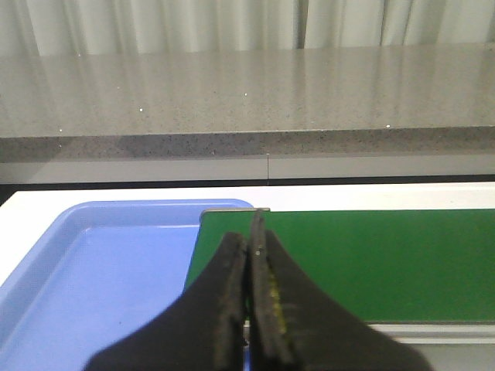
Input: Estimate the left/right move needed to align the gripper with the green tray at 397,266.
A. right by 5.4 inches B. left by 5.4 inches
Output: A
Input: How far ahead along the tool axis is the blue tray at 109,266 from the TCP?
A. 5.3 inches B. 11.2 inches
Output: B
Input: How far ahead of the fingertips is the green tray at 397,266, measured along the gripper's pointing direction?
A. 4.3 inches B. 7.5 inches
Output: B
Input: Is the blue tray at 109,266 left or right of the robot hand?
A. left B. right
Output: A
